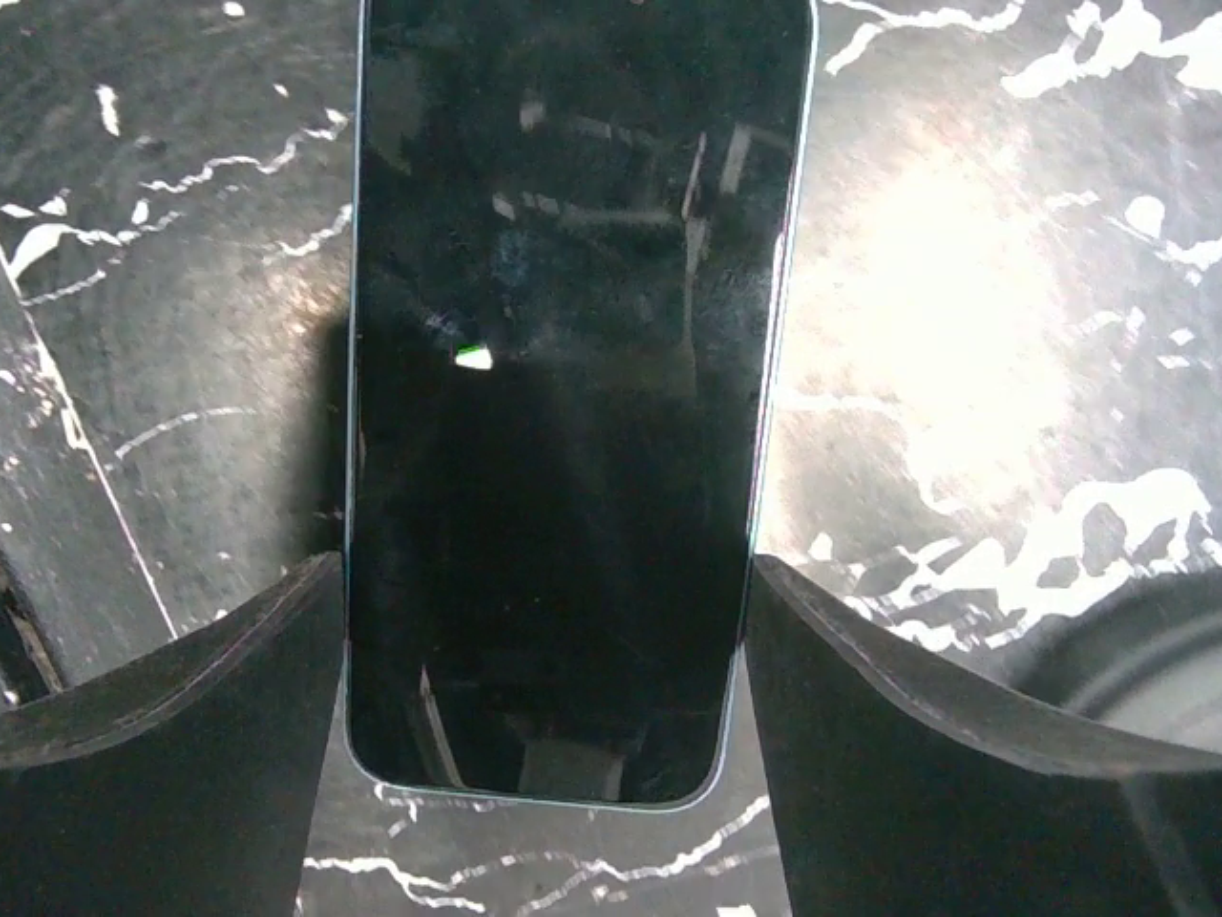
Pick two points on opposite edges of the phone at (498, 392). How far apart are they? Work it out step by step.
Real size ≈ 6.7 cm
Endpoints: (350, 386), (762, 404)
Apparent size = √((762 - 350)² + (404 - 386)²) = 412 px
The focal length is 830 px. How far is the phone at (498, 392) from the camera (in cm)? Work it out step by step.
Distance from the camera = focal length · real size / apparent size = 830 · 6.7 / 412 = 13.5 cm
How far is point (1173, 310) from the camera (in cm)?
15.3
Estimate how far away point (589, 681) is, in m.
0.14
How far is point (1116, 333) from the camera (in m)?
0.15
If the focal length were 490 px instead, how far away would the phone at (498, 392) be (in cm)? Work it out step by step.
Distance from the camera = focal length · real size / apparent size = 490 · 6.7 / 412 = 8.0 cm
